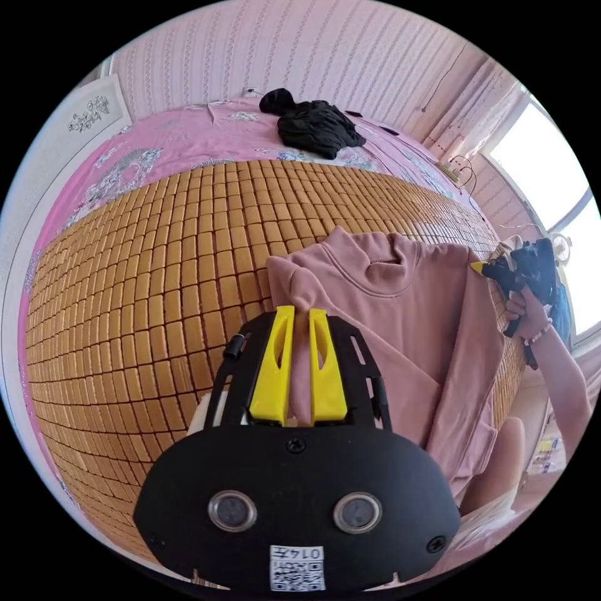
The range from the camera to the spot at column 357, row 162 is 41.6 cm.
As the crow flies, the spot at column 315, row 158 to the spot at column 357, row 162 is 14.9 cm.
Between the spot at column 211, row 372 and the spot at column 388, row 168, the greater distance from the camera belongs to the spot at column 388, row 168.
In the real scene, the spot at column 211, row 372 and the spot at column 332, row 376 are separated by 14.6 cm, point to point.
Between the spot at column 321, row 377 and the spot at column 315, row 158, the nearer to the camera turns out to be the spot at column 321, row 377.
